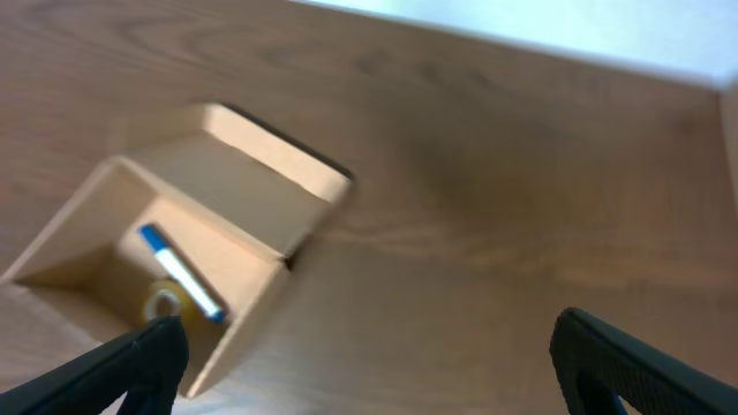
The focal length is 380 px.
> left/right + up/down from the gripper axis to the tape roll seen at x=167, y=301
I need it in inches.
It's 8.6 in to the left and 7.6 in down in the gripper's frame.
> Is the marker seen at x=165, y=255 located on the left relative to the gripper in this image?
Yes.
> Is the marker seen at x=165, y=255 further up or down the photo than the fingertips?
The marker seen at x=165, y=255 is further up in the photo.
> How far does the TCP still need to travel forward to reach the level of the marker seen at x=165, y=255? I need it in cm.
Still 27.9 cm.
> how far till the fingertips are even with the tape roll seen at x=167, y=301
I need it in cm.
25.4 cm forward.
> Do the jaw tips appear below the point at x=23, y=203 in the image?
Yes.
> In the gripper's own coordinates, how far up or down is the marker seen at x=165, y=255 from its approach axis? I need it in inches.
The up/down move of the end effector in its own frame that lines it up with the marker seen at x=165, y=255 is 5.9 in down.
